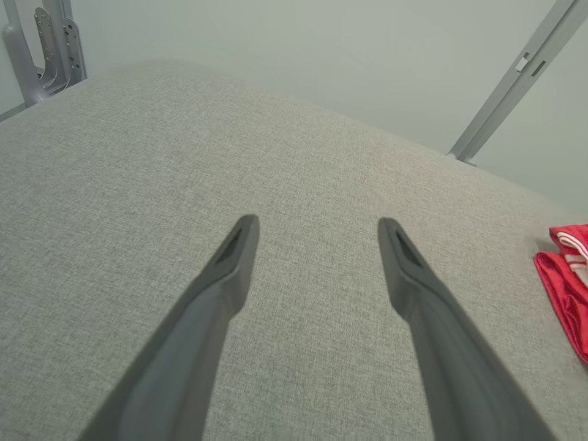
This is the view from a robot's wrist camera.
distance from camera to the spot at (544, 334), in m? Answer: 0.234 m or so.
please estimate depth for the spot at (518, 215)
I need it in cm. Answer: It's 34.1 cm away.
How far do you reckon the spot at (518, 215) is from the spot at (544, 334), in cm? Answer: They're about 15.8 cm apart.
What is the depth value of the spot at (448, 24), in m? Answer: The spot at (448, 24) sits about 0.522 m away.
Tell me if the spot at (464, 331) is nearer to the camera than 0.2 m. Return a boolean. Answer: True
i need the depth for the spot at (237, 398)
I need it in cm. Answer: Close to 16.2 cm.
